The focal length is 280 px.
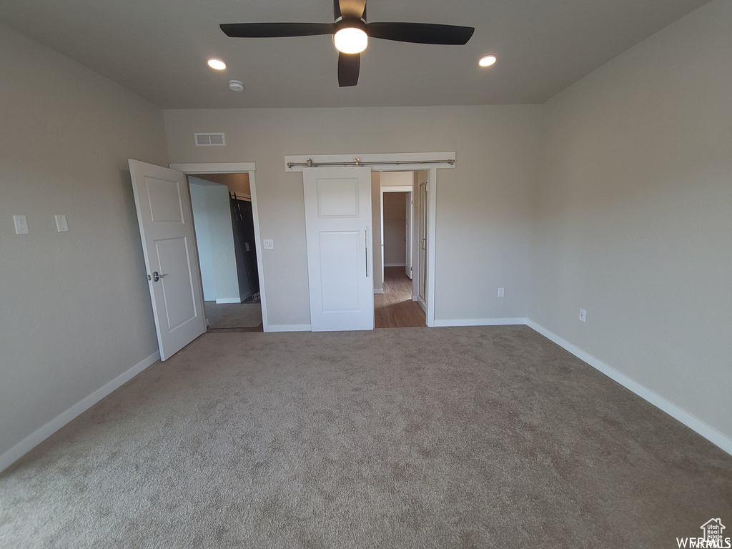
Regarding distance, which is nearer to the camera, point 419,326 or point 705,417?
point 705,417

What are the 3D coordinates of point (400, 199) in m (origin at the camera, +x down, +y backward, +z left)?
(-2.34, -8.65, -1.07)

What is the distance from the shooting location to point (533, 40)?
201cm

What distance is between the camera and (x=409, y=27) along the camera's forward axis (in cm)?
147

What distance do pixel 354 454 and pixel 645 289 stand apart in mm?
2428

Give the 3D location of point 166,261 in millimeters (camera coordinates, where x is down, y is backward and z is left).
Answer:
(-127, -2830, 2026)

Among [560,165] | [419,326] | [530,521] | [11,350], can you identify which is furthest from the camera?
[419,326]

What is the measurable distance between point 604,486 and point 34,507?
285 centimetres

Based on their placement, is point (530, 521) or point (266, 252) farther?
point (266, 252)

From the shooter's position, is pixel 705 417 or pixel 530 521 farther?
pixel 705 417

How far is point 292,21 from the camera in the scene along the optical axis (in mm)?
1830

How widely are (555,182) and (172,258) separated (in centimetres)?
416

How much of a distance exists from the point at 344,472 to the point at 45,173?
2765 millimetres

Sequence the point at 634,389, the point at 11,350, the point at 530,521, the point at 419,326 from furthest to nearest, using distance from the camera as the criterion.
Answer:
1. the point at 419,326
2. the point at 634,389
3. the point at 11,350
4. the point at 530,521

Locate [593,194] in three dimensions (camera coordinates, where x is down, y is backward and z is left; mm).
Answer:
(-725, -2539, -2071)

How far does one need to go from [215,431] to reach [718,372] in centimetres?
318

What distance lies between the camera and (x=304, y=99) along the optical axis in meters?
2.90

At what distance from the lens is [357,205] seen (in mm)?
3266

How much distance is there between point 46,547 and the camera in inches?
47.4

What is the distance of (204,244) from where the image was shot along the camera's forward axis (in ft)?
15.9

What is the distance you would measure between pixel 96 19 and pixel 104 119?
91cm

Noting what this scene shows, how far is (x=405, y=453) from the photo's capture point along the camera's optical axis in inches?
65.0

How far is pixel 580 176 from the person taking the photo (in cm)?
268
